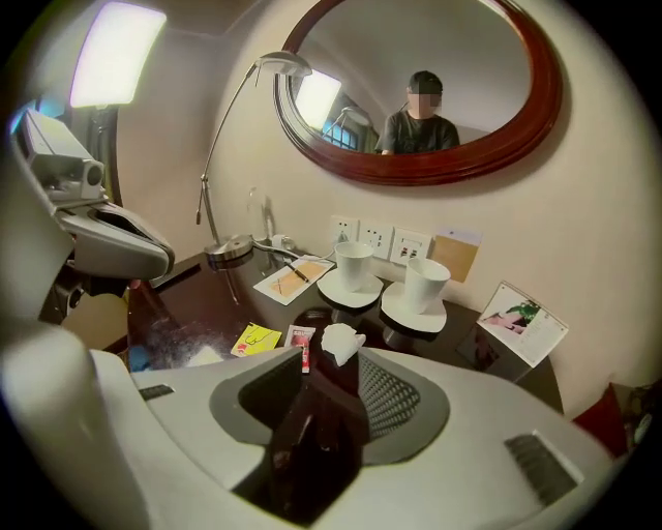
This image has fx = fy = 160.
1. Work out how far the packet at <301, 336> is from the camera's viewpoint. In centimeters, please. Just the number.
24.1
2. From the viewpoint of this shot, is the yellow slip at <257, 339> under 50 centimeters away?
yep
